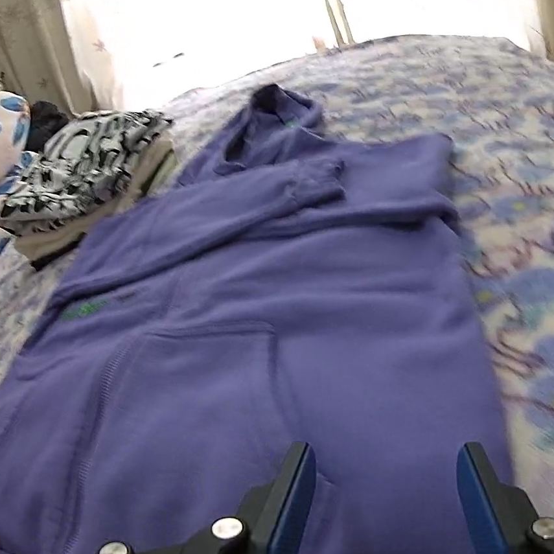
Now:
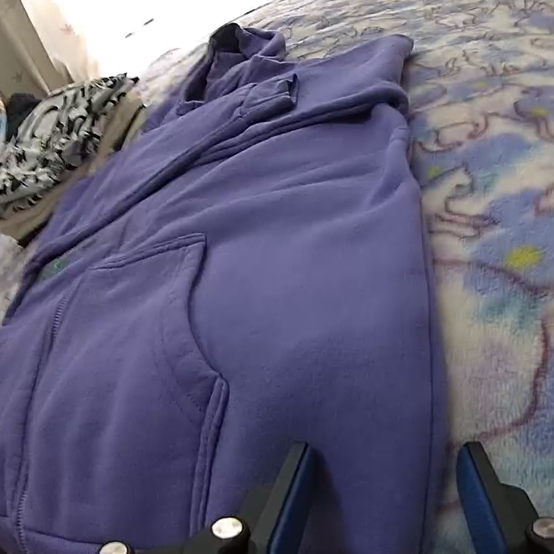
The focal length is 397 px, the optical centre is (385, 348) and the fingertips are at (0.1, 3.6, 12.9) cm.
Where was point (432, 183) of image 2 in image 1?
[484, 310]
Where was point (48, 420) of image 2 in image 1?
[113, 487]
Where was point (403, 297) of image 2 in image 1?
[485, 429]
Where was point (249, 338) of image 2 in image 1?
[354, 449]
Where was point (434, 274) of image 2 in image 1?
[501, 406]
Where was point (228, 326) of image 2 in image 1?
[328, 434]
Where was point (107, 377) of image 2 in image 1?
[190, 459]
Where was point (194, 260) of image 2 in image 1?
[267, 353]
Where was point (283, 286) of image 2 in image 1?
[374, 402]
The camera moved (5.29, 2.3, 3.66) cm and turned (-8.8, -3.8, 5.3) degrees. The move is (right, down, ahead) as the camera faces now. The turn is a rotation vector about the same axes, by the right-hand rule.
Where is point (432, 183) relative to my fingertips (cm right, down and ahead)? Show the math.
Match in image 1: (484, 310)
Lens distortion: large, but it has little effect on this depth
Without the rotation = (484, 310) rotated by (8.8, 3.8, -5.3) degrees = (509, 235)
Shift in x = 509 - 432 = 77 px
Pixels from centre = 509 - 385 = 124 px
Depth = (focal length * move right - pixels from centre * move ahead) / shift = (397 * 5.29 - 124 * 3.66) / 77 = (2100.13 - 453.84) / 77 = 1646.29 / 77 = 21.4 cm
Right of the camera ≈ 2.7 cm
Down from the camera ≈ -9.5 cm
From the fingertips = (right, down, depth) - fingertips = (2.7, -9.5, 21.4) - (0.1, 3.6, 12.9) = (2.6, -13.1, 8.5) cm
Between the fingers? no
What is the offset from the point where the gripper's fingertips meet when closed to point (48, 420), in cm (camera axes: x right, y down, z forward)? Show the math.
Match in image 1: (113, 487)
Lens distortion: too large to triangulate
Depth ≈ 16.0 cm
Right of the camera ≈ -19.0 cm
Down from the camera ≈ 4.1 cm
From the fingertips = (right, down, depth) - fingertips = (-19.0, 4.1, 16.0) - (0.1, 3.6, 12.9) = (-19.1, 0.5, 3.1) cm
Between the fingers? no
